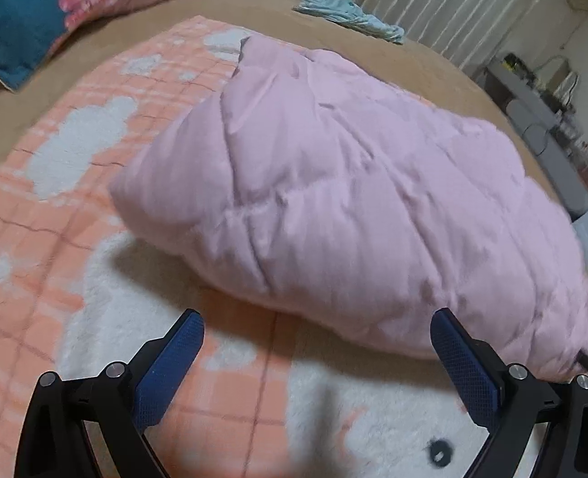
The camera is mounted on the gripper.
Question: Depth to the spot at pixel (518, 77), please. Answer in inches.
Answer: About 64.2 in.

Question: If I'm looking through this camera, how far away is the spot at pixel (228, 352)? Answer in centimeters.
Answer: Estimated at 15.0 cm.

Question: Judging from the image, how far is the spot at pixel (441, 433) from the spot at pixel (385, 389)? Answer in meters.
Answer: My estimate is 0.057 m.

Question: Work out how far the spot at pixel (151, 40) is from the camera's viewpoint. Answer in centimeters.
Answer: It's about 31.4 cm away.

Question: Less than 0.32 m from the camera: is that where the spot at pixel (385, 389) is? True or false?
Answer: true

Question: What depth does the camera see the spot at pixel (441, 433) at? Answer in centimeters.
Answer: 14.1 cm or so.

